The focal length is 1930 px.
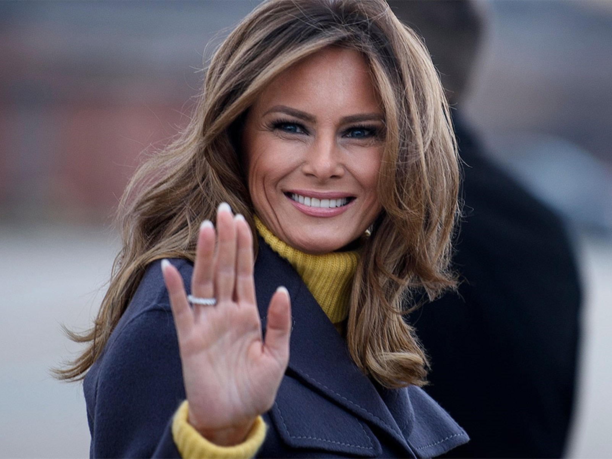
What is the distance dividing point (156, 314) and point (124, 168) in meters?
33.1

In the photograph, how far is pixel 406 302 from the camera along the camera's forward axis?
586 cm

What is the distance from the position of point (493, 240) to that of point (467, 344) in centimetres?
41

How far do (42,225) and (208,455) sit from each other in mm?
34976

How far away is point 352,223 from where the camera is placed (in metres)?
4.53

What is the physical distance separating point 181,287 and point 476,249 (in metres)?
3.28

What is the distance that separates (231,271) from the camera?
11.0ft

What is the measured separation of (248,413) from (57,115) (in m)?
35.7

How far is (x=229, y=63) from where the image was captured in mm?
4441

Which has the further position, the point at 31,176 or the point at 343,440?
the point at 31,176

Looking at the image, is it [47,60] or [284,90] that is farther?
[47,60]

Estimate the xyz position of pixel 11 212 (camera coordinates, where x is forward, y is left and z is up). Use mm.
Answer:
(38052, 5818, 328)

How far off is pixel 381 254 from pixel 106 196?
34.0 m

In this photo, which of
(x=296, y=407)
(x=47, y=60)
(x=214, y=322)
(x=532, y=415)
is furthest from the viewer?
(x=47, y=60)

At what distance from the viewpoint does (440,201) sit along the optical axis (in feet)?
15.6

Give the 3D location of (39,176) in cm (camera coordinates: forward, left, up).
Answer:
(3887, 538, 107)

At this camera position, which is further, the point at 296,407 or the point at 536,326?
the point at 536,326

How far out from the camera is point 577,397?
6.62m

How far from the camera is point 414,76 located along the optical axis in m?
4.60

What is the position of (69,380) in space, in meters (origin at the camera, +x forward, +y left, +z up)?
(4.76, 0.59, -0.37)

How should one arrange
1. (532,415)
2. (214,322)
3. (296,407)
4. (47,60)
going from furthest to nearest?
(47,60) > (532,415) > (296,407) > (214,322)

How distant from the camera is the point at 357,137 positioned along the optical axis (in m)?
4.44

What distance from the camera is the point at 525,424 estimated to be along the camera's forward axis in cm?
634
